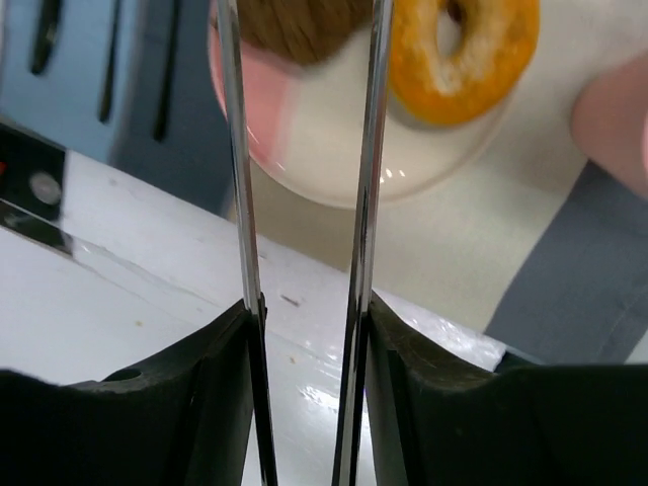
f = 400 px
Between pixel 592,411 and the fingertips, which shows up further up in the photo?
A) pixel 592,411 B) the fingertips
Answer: B
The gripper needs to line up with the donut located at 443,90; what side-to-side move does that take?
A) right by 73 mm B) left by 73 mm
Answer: A
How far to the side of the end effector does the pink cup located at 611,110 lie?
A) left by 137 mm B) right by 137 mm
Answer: B
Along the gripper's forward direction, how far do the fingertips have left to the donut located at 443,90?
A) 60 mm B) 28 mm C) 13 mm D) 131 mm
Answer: D
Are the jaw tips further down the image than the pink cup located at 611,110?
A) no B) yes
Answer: B
